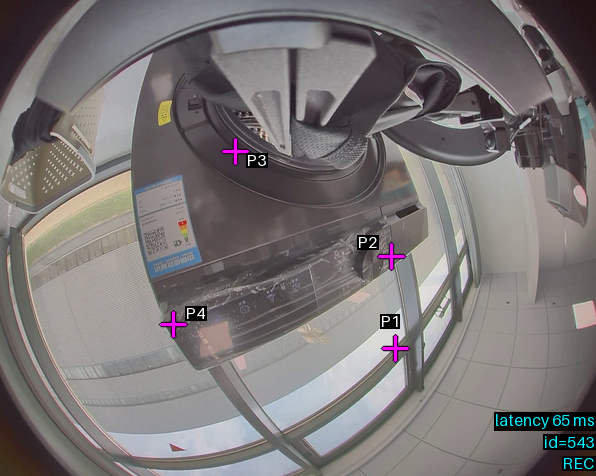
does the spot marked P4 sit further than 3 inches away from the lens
yes
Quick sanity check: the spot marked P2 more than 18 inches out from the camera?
no
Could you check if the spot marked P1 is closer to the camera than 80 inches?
yes
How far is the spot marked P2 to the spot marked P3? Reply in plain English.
Best guess: 13 inches.
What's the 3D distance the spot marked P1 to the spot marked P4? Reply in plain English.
Around 72 inches.
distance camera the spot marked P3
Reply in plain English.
8 inches, roughly.
